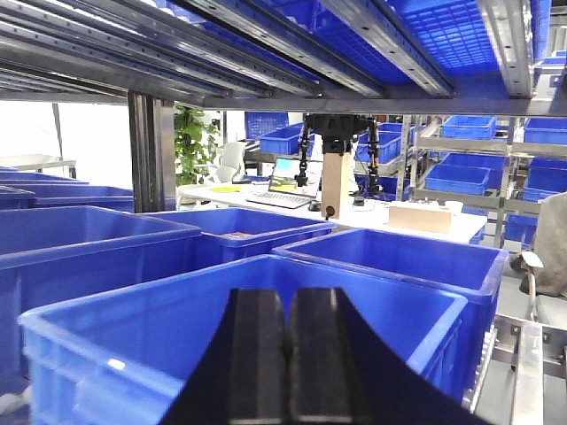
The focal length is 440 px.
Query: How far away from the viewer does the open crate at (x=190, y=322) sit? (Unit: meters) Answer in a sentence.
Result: Measured from the camera, the open crate at (x=190, y=322) is 0.532 m away.
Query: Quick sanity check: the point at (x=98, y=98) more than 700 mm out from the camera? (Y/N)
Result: Y
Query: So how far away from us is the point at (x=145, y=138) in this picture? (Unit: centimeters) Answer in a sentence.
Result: The distance between the lens and the point at (x=145, y=138) is 112.1 cm.
